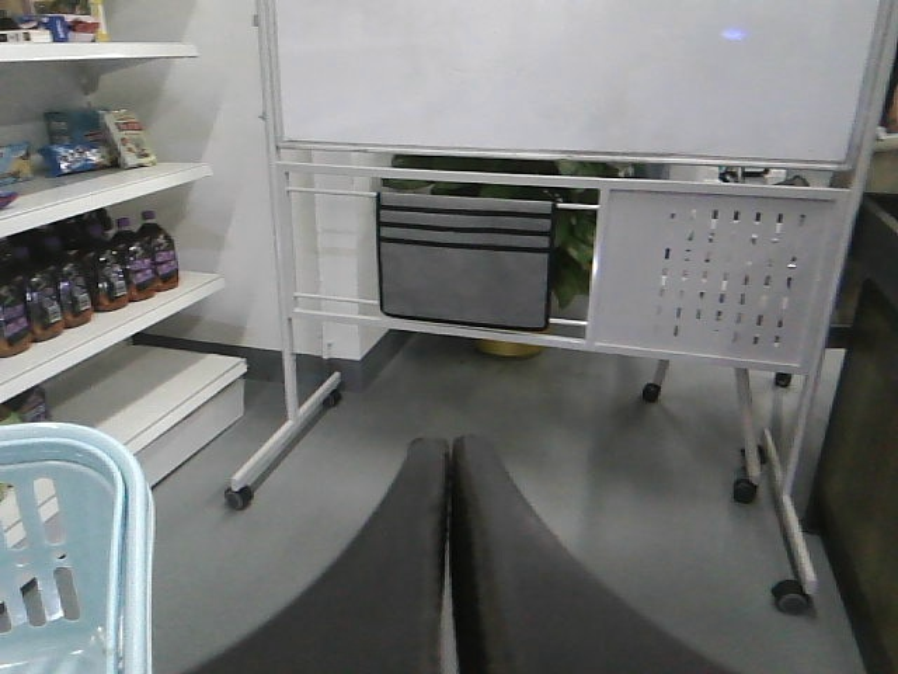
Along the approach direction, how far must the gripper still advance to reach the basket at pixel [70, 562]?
18.3 centimetres

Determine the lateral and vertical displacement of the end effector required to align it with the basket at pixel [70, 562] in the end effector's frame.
Left by 18.5 centimetres, down by 16.9 centimetres

